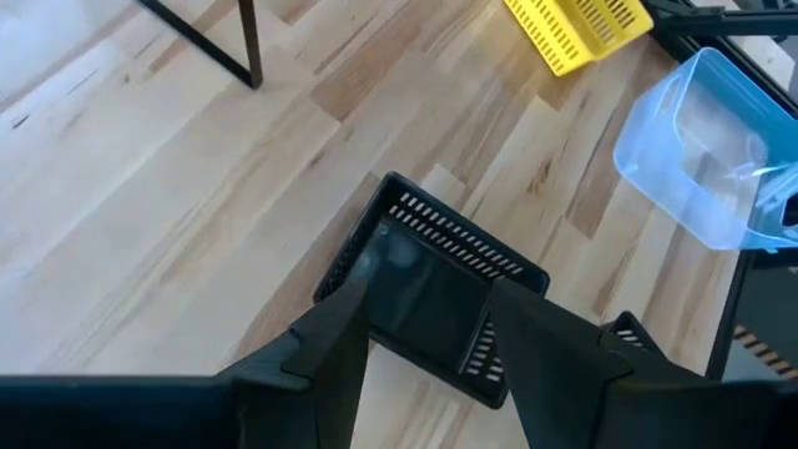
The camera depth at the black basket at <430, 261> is 350 millimeters.
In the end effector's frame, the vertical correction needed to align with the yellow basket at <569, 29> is 106 millimeters up.
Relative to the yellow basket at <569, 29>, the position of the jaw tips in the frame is lower.
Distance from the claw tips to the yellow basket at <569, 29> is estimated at 398 millimeters.
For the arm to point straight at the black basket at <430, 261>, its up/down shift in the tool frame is 91 millimeters down.
